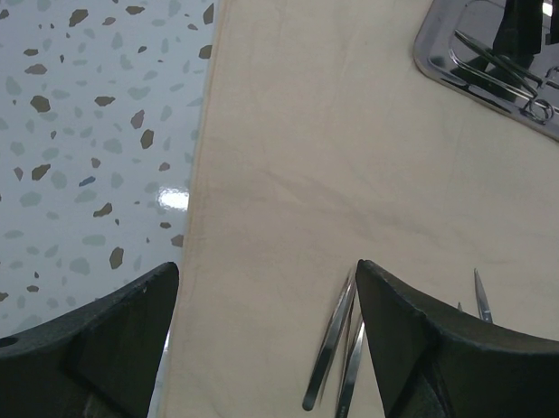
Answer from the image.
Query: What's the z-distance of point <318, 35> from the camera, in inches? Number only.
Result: 14.8
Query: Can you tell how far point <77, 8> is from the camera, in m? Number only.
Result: 0.374
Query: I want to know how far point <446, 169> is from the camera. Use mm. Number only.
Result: 356
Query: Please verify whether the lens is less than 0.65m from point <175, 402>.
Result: yes
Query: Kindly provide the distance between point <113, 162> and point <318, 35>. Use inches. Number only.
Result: 9.8
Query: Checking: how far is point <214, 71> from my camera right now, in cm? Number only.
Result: 36.5
